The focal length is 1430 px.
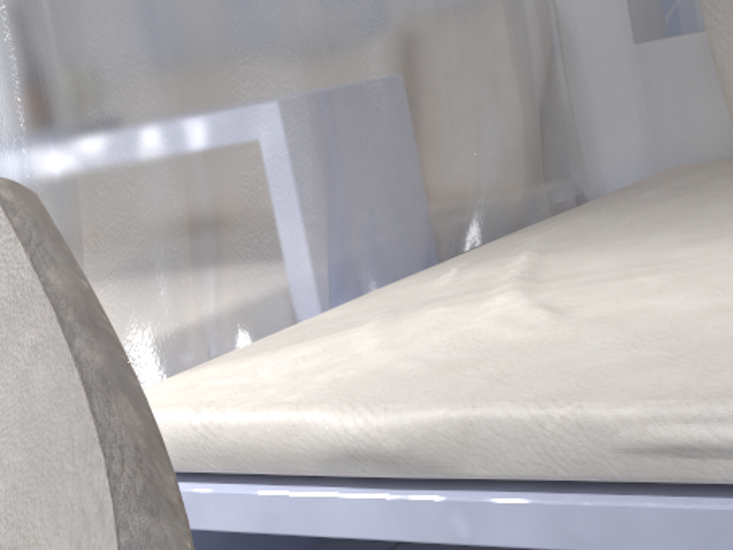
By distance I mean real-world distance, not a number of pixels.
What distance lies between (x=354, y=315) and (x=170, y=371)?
0.30 meters

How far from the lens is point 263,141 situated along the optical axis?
2.50 metres

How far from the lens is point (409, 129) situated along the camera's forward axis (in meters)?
2.85

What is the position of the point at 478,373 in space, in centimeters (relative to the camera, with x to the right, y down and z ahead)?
(13, 12, 169)

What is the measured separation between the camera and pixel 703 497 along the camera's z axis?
1.43m

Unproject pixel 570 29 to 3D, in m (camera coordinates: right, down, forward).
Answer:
(0.51, -0.61, 3.60)

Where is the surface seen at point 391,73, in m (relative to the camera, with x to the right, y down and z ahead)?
(0.05, -0.40, 2.82)

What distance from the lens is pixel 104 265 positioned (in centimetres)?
220

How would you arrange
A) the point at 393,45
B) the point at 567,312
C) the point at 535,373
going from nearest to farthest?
the point at 535,373 < the point at 567,312 < the point at 393,45

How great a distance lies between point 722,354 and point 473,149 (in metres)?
1.57

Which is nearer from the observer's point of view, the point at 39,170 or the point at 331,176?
the point at 39,170

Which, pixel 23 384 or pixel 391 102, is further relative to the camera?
pixel 391 102

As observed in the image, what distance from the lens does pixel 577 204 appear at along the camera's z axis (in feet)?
12.1

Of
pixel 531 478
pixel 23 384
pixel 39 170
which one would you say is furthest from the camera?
pixel 39 170

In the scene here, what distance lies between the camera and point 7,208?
3.30 feet

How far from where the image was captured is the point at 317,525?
5.59 feet

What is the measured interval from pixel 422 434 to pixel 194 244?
819 millimetres

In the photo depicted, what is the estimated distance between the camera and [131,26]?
224cm

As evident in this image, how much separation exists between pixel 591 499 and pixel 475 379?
0.23 meters

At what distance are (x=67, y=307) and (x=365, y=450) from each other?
758mm

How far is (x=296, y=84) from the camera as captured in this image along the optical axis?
252 centimetres

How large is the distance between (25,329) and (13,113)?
1160 millimetres

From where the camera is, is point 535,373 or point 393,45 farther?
point 393,45
